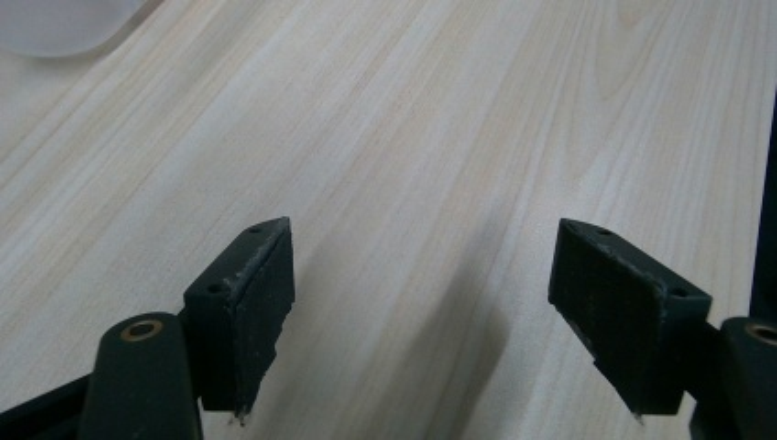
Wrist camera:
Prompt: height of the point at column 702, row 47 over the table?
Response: 0.000 m.

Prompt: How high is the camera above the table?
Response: 0.117 m.

